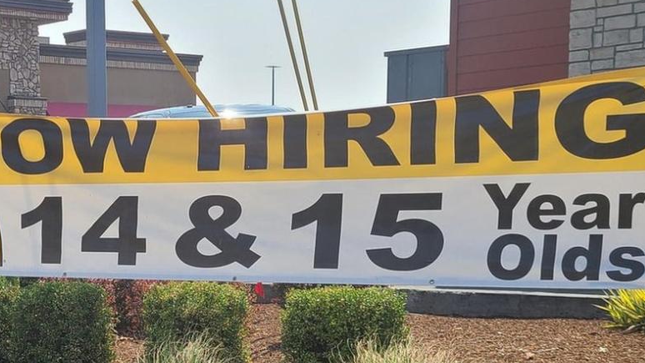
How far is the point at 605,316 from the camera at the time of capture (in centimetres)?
679

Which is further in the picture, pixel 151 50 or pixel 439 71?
pixel 151 50

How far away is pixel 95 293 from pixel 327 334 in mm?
1926

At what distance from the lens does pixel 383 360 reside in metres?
4.33

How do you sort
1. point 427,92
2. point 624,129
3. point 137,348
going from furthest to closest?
point 427,92 → point 137,348 → point 624,129

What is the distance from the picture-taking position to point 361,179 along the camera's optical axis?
14.9ft

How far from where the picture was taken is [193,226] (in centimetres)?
482

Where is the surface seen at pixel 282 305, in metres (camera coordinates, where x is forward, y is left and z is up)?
(7.87, 0.43, -1.35)

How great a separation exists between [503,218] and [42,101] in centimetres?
1978

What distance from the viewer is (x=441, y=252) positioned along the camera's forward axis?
14.4ft

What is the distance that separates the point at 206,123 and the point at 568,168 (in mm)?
2305

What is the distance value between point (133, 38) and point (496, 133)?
91.5ft

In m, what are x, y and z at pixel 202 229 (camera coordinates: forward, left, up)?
(4.81, 0.80, -0.32)

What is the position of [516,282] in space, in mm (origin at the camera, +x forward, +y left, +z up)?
(4233, -1122, -584)

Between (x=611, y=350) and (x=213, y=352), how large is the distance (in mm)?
3035

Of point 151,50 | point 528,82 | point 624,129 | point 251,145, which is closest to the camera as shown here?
point 624,129

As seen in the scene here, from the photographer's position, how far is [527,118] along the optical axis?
13.9ft

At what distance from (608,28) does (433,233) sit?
19.2ft

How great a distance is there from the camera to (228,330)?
213 inches

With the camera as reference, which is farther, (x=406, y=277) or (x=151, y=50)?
(x=151, y=50)

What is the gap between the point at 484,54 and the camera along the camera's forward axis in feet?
34.1

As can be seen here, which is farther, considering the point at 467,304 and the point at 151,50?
the point at 151,50

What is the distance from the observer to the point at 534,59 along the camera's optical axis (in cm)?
989
